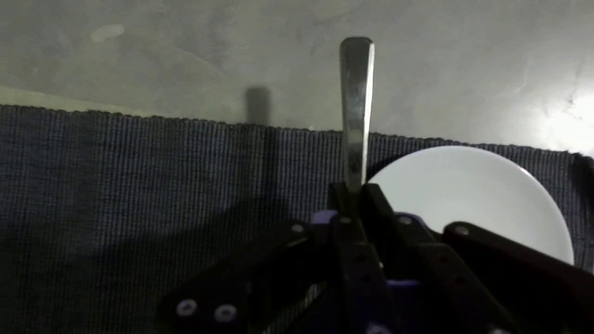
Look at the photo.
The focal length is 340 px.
### Which is the more distant of the handle and the table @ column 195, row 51?
The table.

### How long is the fork at its longest point? Roughly is fine.
About 7 cm.

